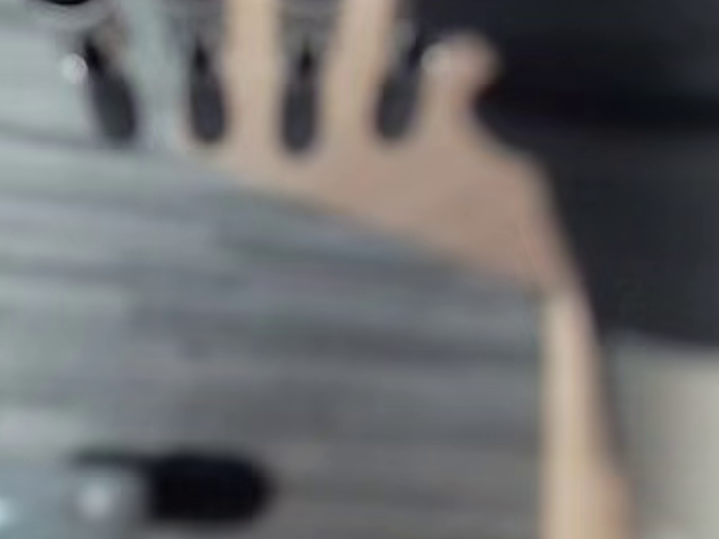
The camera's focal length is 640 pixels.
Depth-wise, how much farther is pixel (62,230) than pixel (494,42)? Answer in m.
0.463 m.

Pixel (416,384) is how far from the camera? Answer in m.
0.587 m.

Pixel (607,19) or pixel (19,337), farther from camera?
Pixel (19,337).

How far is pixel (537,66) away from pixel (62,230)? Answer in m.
0.538 m.

